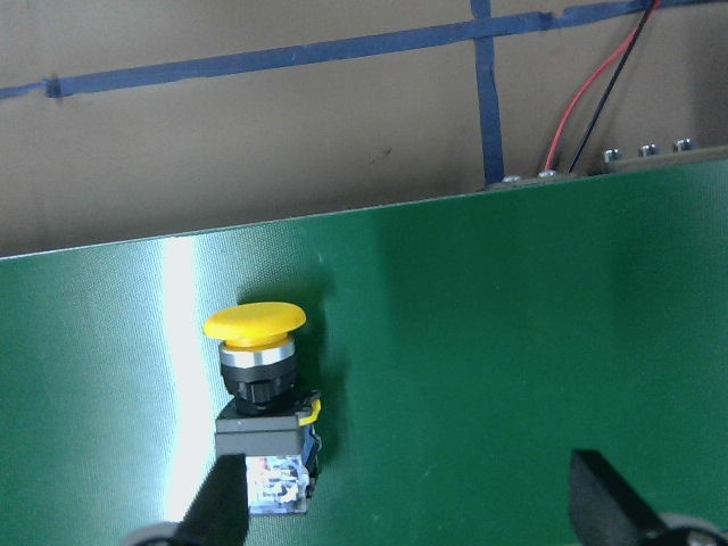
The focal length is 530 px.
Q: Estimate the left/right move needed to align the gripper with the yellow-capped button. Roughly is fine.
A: Left 2 inches.
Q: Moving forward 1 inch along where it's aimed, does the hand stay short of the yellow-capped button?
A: Yes.
